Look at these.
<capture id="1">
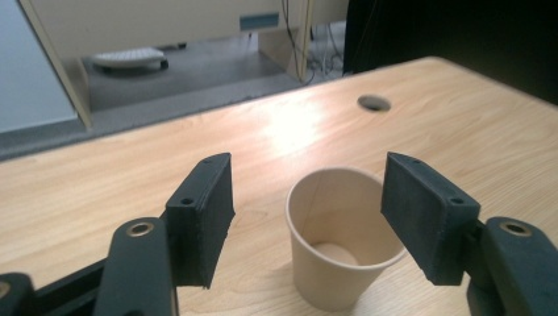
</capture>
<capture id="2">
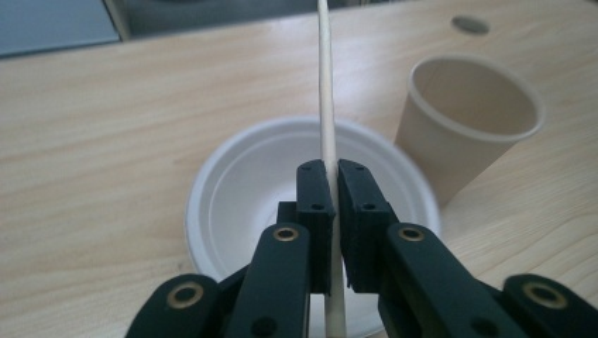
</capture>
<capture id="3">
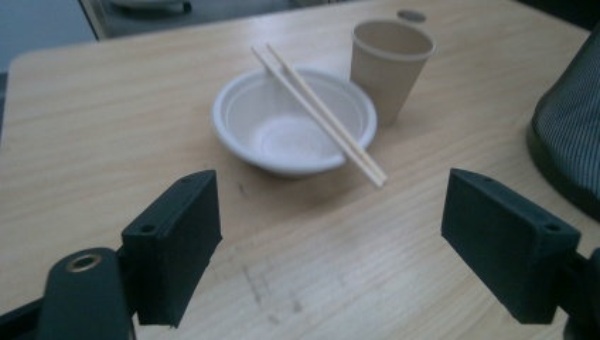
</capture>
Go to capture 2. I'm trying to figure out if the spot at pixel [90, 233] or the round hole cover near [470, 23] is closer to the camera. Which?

the spot at pixel [90, 233]

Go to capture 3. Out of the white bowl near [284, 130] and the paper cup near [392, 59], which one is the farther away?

the white bowl

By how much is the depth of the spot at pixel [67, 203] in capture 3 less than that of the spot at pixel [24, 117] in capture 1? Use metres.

0.955 meters

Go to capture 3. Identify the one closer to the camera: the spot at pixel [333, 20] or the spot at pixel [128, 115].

the spot at pixel [128, 115]

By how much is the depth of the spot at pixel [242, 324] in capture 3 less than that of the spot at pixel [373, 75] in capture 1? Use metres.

0.312 meters

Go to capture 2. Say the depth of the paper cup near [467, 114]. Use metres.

0.213 meters

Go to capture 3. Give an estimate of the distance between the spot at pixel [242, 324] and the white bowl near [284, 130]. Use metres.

0.172 meters

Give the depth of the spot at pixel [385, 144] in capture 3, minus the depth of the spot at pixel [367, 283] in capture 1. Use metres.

0.130 meters

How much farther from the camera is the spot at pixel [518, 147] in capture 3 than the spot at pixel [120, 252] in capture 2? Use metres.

0.122 meters

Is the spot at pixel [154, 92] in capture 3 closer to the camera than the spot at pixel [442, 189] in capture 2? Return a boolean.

false

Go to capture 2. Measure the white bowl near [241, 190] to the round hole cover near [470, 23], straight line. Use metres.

0.398 meters

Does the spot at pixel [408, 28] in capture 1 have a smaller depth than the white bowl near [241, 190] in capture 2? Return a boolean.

false

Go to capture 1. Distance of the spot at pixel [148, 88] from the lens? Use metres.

1.648 meters

